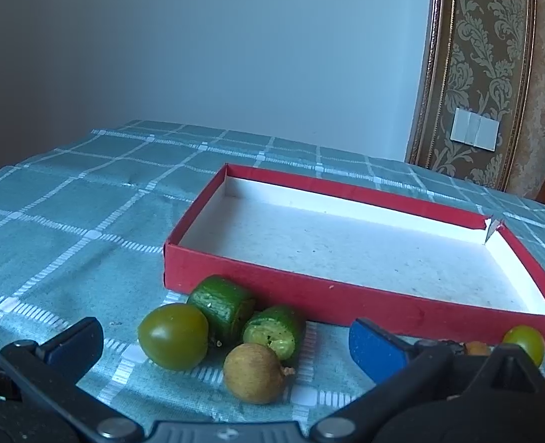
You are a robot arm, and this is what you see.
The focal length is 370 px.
[request] how far is the brown longan near (253, 372) from the shallow red box near (338, 298) in real life
[reply] 8 cm
[request] how far is the point at (451, 105) from the point at (400, 190) in real life
[reply] 50 cm
[request] how far is the point at (129, 246) from the green tomato near (174, 336) in real life
[reply] 13 cm
[request] how far is the point at (115, 118) from the point at (121, 49) in real life
[reply] 17 cm
[request] how far is the point at (430, 367) from the point at (317, 140) in real life
[reply] 86 cm
[request] What distance is the point at (400, 190) from the camera at?
[reply] 52 cm
